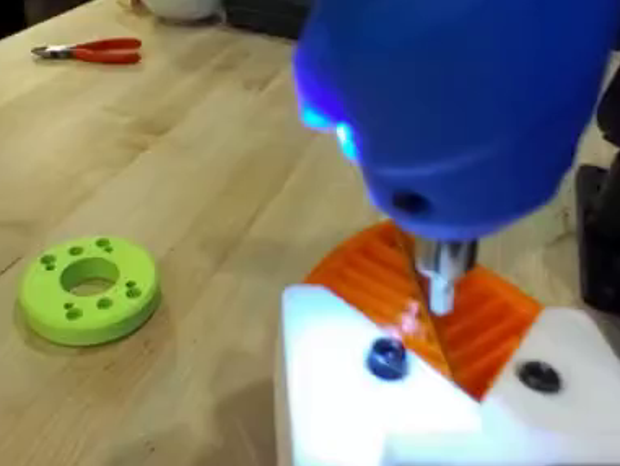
The estimated depth of the bright green disc at column 90, row 285 from the camera is 390 mm.
The picture puts the spot at pixel column 607, row 10 at a depth of 80 mm.
The camera is separated from the spot at pixel column 178, row 74 by 691 mm.
The segment joining the spot at pixel column 5, row 390 and the spot at pixel column 270, row 453 has a length of 154 mm.
Seen from the camera, the spot at pixel column 270, row 453 lies at a depth of 314 mm.
The spot at pixel column 30, row 440 lies at roughly 301 mm from the camera.
The spot at pixel column 296, row 269 sits 433 mm from the camera.
Measured from the camera, the spot at pixel column 5, row 390 is 323 mm away.
